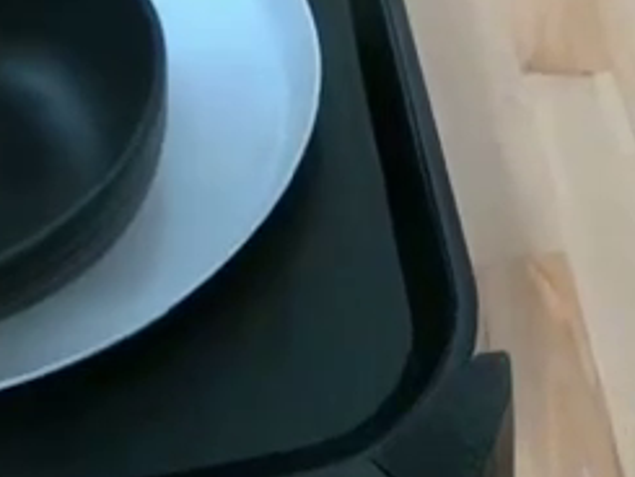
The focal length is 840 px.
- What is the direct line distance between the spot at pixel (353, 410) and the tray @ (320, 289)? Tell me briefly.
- Looks like 4.8 cm.
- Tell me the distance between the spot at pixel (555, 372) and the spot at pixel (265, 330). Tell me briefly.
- Close to 10.5 cm.
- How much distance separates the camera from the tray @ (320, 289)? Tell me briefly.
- The depth is 31.6 cm.
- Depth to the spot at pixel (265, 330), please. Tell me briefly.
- It's 30.8 cm away.
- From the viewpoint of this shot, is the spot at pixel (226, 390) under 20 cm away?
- no
